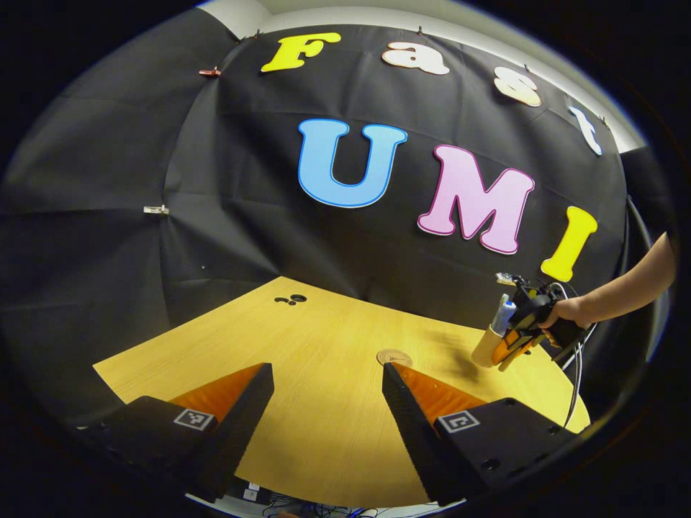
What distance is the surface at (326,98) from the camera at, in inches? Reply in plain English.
Roughly 23.0 in from the viewpoint.
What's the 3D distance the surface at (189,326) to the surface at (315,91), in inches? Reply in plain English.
Estimated: 34.5 in.
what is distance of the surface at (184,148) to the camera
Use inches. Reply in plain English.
The depth is 22.1 in.
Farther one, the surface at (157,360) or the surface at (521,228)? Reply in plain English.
The surface at (521,228) is farther.
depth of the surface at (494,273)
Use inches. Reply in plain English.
That's 26.1 in.
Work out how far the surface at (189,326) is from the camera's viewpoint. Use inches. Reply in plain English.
Roughly 16.2 in from the viewpoint.
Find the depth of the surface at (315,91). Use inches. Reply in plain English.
The depth is 22.7 in.
